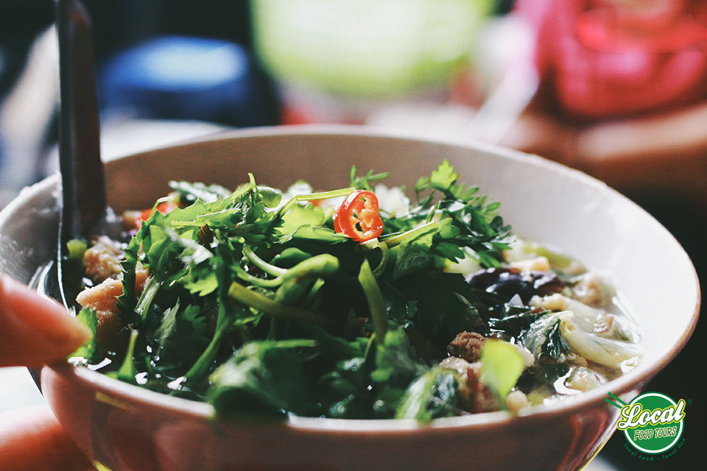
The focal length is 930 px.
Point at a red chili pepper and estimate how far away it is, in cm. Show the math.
Pixel: (359, 216)
Edge pixels: (356, 240), (361, 190)
Size in the image = sqrt((361 - 356)**2 + (240 - 190)**2) = 50 px
True size ~ 1.3 cm
Distance from the camera = focal length * true size / size in the image = 930 * 1.3 / 50 = 24.2 cm
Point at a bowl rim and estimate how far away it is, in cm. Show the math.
Pixel: (387, 423)
Edge pixels: (0, 222), (696, 320)
Size in the image = sqrt((696 - 0)**2 + (320 - 222)**2) = 703 px
True size ~ 15.1 cm
Distance from the camera = focal length * true size / size in the image = 930 * 15.1 / 703 = 20.0 cm
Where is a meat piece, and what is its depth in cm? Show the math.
Pixel: (109, 309)
Edge pixels: (99, 349), (139, 266)
Size in the image = sqrt((139 - 99)**2 + (349 - 266)**2) = 92 px
True size ~ 2.4 cm
Distance from the camera = focal length * true size / size in the image = 930 * 2.4 / 92 = 24.3 cm
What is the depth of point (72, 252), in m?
0.287
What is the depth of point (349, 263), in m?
0.236
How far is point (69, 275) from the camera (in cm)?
28.3
